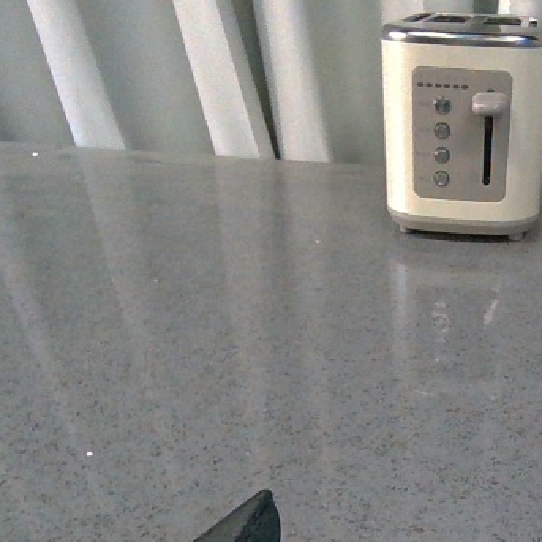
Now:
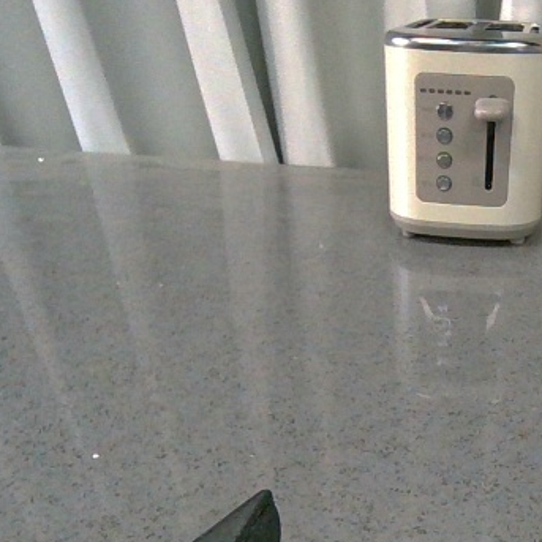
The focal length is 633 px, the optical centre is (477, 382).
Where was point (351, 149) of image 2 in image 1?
[348, 144]
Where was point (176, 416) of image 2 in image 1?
[171, 413]
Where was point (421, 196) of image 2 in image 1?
[418, 192]
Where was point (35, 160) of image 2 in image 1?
[29, 155]
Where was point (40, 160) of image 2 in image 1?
[34, 155]
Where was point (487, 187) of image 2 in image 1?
[485, 182]
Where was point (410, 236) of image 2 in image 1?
[407, 232]
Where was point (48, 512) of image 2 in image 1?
[41, 511]
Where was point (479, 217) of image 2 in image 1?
[477, 212]
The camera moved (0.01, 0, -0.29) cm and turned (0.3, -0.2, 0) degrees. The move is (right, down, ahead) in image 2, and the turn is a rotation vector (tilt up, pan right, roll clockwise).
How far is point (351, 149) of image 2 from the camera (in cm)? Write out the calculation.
Match in image 1: (348, 144)
Lens distortion: small
Corrected for the turn = (348, 144) rotated by (-0.3, 0.2, 0) degrees = (351, 148)
Disparity in y = 148 - 149 = -1 px, too small to triangulate
Depth by eye ~ 85.2 cm
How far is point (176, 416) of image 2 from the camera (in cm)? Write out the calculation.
Match in image 1: (171, 413)
Lens distortion: small
Corrected for the turn = (171, 413) rotated by (-0.3, 0.2, 0) degrees = (174, 416)
Disparity in x = 174 - 176 = -2 px, too small to triangulate
Depth by eye ~ 36.5 cm
